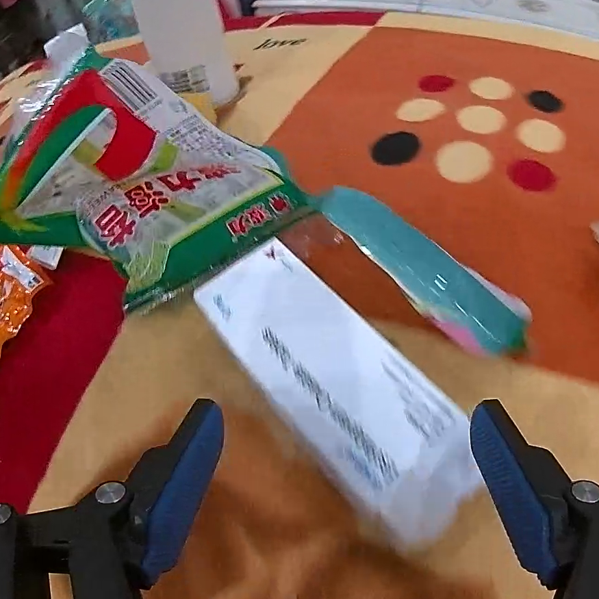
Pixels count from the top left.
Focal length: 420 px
the white box at 337,388, width
In cm, please. Answer: 4.4 centimetres
what is distance of the white box at 337,388 to the camera
In cm, please. Answer: 13.8 centimetres
